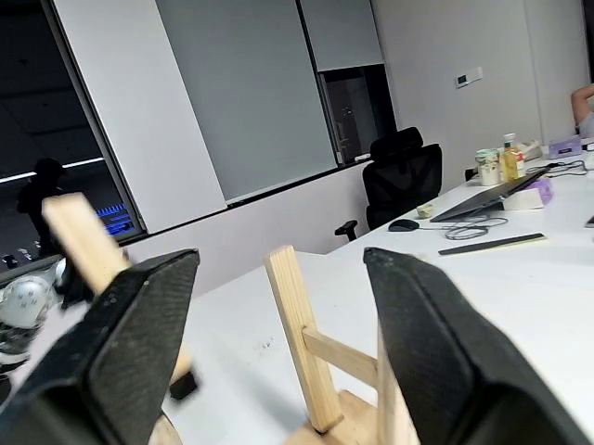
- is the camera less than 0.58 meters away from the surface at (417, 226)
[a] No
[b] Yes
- a
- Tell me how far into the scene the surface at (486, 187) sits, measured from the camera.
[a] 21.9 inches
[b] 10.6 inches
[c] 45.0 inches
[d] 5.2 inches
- c
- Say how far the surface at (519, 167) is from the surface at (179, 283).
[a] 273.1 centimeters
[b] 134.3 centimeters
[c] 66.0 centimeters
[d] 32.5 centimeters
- b
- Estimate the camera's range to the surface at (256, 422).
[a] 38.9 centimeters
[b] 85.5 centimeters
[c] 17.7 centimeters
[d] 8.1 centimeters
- a
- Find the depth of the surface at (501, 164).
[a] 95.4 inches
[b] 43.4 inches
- b
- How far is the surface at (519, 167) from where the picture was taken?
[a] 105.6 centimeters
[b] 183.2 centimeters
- a
